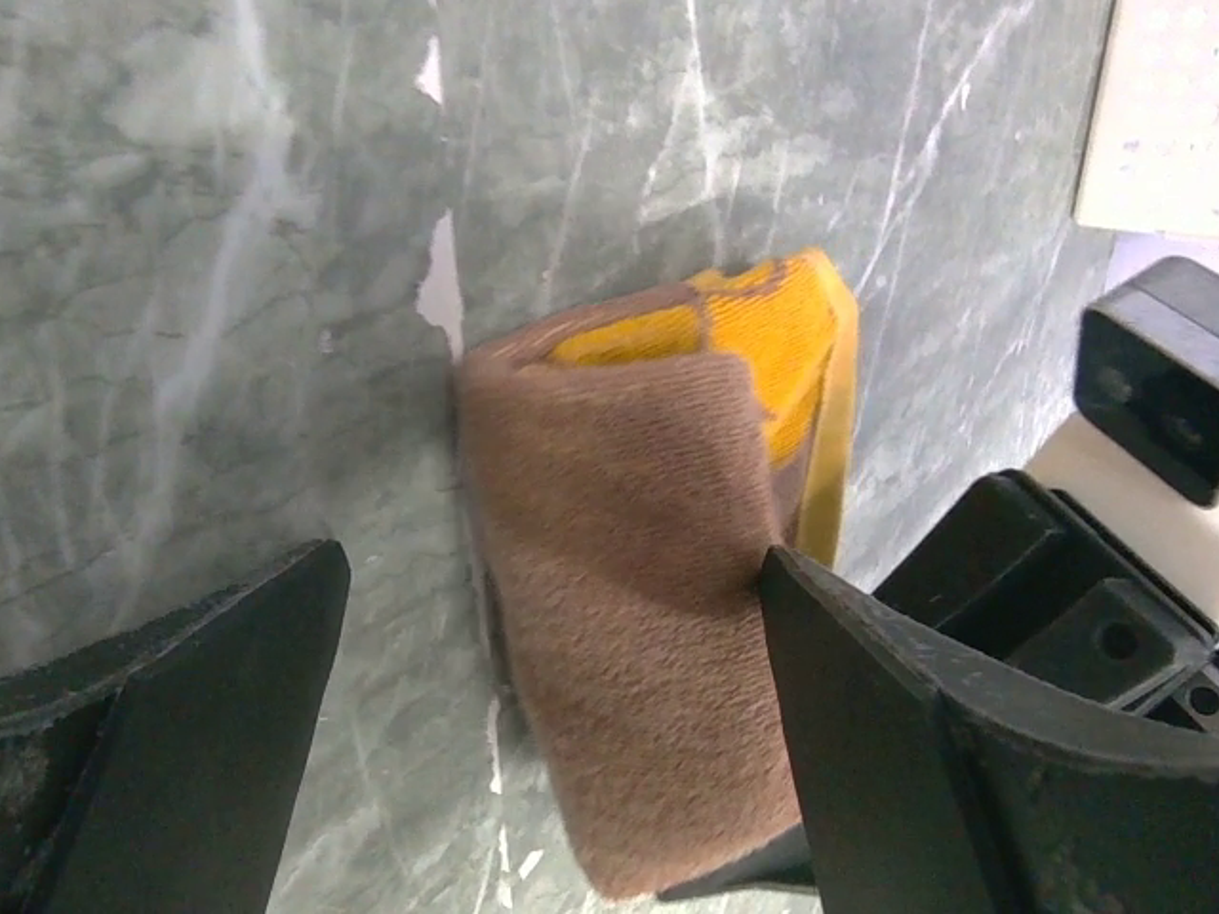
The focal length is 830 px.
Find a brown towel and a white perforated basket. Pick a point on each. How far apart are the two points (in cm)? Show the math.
Brown towel: pixel (656, 408), depth: about 14.9 cm
White perforated basket: pixel (1212, 65), depth: about 40.0 cm
Offset in the image plane: about 35.0 cm
Depth offset = 40.0 - 14.9 = 25.1 cm
Total distance = sqrt(offset in the image plane^2 + depth offset^2) = sqrt(35.0^2 + 25.1^2) = 43.1 cm
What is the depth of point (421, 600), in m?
0.17
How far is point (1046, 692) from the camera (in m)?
0.08
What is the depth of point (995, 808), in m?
0.07
